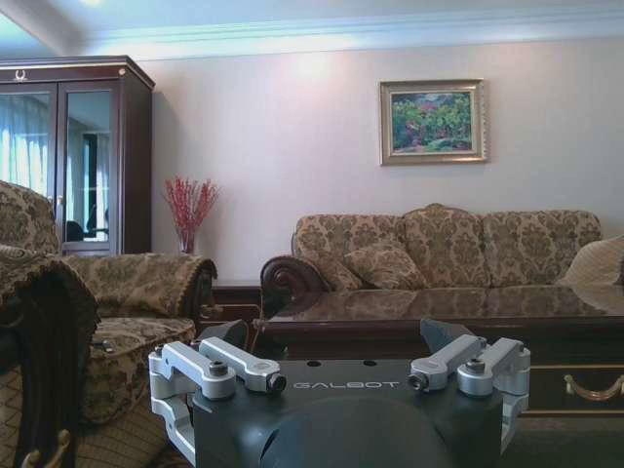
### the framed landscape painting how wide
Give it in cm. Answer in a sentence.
I'd put it at 77.5 cm.

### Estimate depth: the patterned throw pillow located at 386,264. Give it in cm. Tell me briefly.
230.6 cm from the camera.

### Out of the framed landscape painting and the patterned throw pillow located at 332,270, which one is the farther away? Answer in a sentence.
It would be the framed landscape painting.

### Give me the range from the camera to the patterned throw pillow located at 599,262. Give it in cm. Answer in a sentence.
The depth is 213.0 cm.

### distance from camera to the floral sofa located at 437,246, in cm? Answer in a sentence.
I'd estimate 254.0 cm.

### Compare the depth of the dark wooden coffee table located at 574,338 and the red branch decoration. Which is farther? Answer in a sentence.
It would be the red branch decoration.

